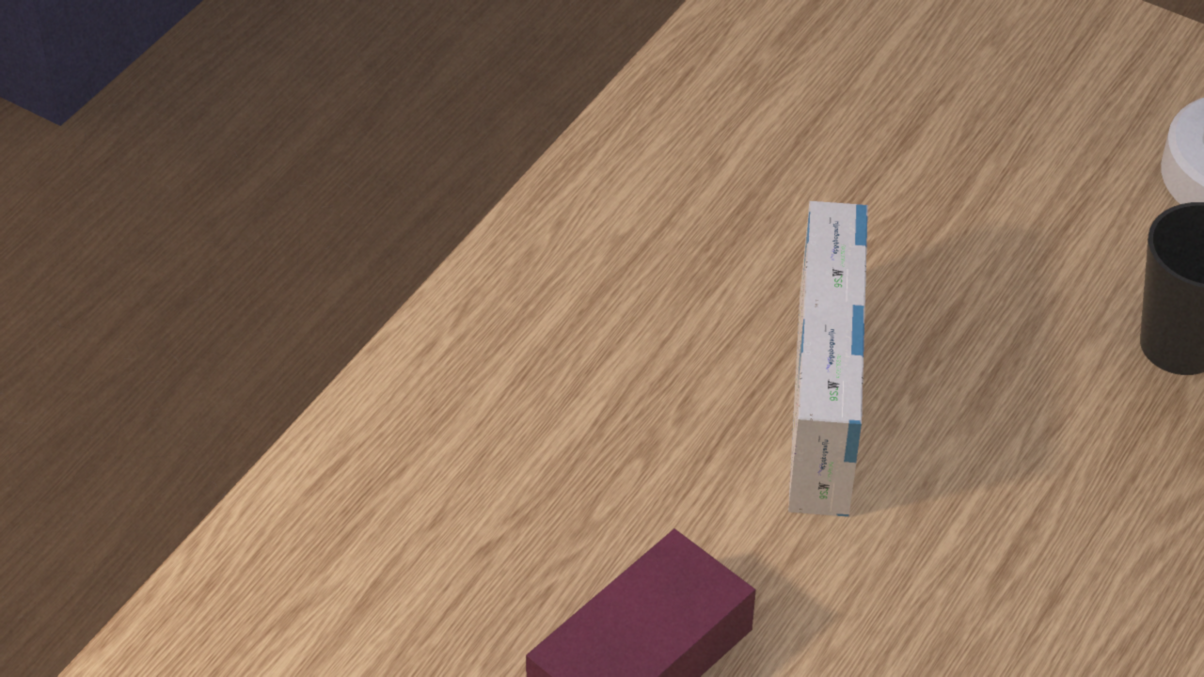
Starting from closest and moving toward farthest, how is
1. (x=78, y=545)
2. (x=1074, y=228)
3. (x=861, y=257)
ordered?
1. (x=861, y=257)
2. (x=1074, y=228)
3. (x=78, y=545)

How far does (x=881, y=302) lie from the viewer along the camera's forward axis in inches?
61.36

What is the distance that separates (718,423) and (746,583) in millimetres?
155

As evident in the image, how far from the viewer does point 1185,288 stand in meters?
1.45

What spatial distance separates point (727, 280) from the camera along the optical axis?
157.0cm

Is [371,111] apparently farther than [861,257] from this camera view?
Yes

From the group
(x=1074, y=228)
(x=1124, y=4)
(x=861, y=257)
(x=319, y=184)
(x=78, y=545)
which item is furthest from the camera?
(x=319, y=184)

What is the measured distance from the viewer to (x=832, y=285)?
1448mm

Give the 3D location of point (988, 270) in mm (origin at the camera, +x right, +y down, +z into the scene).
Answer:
(251, -44, 1578)

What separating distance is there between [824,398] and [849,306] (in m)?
0.07

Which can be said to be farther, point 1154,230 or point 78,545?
point 78,545

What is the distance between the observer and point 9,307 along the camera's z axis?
2.53 m

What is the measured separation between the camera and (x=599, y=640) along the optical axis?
4.380 ft

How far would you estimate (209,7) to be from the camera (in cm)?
284.4

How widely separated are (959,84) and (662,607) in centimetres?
52.3

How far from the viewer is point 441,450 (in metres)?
1.48

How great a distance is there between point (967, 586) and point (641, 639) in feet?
0.68

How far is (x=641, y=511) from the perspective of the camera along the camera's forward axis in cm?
144.5

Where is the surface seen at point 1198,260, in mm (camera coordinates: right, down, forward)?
(373, -49, 1518)

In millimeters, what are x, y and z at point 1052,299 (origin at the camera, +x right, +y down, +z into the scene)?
(289, -25, 1561)

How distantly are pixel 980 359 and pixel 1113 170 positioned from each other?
0.659ft

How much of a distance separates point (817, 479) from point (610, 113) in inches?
14.50
